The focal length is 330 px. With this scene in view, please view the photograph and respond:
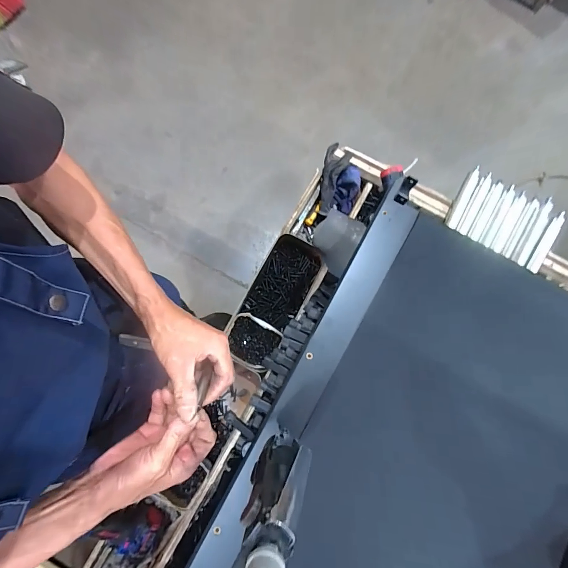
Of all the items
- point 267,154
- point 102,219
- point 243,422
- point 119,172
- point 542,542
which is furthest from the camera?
point 267,154

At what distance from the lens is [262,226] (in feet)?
4.848

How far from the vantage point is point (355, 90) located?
64.53 inches

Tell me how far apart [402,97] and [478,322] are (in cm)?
147.2

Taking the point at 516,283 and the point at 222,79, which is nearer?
the point at 516,283

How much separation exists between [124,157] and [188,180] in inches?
12.92

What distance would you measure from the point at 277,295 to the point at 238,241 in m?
0.728

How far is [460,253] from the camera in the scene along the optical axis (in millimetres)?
526

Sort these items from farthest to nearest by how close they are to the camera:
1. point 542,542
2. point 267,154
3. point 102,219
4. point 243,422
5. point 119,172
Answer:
point 267,154
point 119,172
point 243,422
point 542,542
point 102,219

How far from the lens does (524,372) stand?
1.627ft

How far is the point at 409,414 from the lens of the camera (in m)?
0.518

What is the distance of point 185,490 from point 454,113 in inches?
72.38

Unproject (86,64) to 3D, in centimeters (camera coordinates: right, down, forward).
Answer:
(-98.3, -109.3, 165.1)

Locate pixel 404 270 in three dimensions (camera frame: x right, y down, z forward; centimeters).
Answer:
(19.3, -2.2, 53.1)

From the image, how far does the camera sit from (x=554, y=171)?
1.581m

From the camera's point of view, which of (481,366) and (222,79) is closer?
(481,366)

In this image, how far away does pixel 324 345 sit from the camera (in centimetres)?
49.3

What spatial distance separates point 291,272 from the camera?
819mm

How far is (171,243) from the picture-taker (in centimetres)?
144.4

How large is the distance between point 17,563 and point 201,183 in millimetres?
1413

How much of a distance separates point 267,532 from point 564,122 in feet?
7.049

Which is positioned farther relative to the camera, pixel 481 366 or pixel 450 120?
pixel 450 120

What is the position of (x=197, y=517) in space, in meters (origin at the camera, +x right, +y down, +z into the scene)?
(-0.200, 0.539, 0.766)
